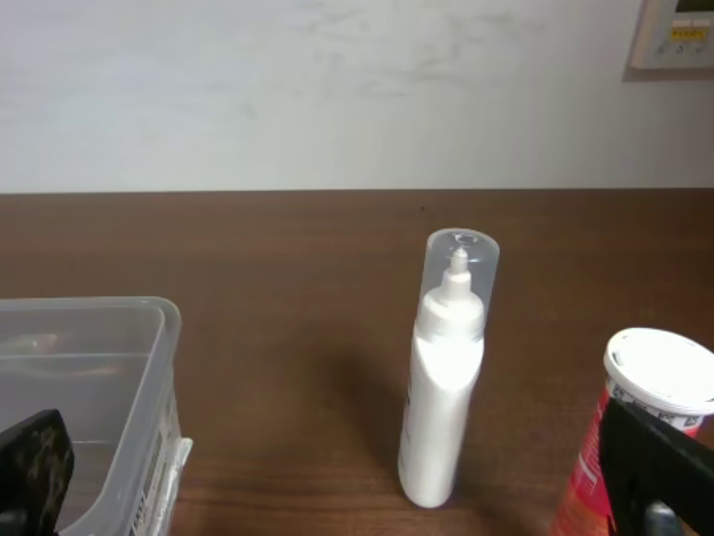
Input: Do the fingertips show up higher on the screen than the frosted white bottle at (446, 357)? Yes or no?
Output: no
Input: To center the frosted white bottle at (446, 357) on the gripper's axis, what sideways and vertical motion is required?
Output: right: 56mm / down: 61mm
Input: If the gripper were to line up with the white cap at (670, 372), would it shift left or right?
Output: right
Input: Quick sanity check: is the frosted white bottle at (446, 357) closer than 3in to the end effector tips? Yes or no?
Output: no
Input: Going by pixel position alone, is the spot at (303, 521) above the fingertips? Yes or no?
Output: no
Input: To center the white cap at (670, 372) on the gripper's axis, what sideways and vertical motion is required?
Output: right: 109mm / down: 27mm
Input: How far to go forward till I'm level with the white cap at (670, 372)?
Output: 55mm
